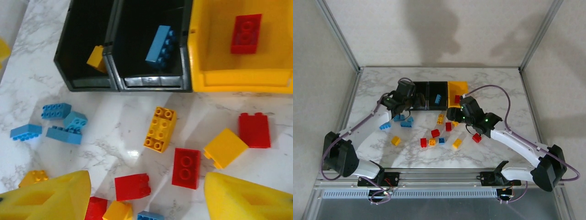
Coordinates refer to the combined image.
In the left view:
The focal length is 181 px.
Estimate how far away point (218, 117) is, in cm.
25.2
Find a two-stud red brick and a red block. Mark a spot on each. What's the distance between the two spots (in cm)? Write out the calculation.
Two-stud red brick: pixel (186, 168), depth ≈ 23.4 cm
Red block: pixel (254, 130), depth ≈ 21.4 cm
Gap in the image plane ≈ 9.2 cm
Depth gap = 23.4 - 21.4 = 2.0 cm
Distance = √(gap in the image plane² + depth gap²) = √(9.2² + 2.0²) = 9.4 cm
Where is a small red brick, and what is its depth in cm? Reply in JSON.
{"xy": [132, 186], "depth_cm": 24.6}
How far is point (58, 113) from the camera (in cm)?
36.7
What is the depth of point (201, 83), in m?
0.233
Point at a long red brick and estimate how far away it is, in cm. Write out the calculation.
Position in the image: (246, 33)
Edges: (242, 54), (249, 14)
Apparent size = √((249 - 242)² + (54 - 14)²) = 41 px
Actual size ≈ 5.1 cm
Distance from the camera = focal length · actual size / apparent size = 181 · 5.1 / 41 = 22.5 cm
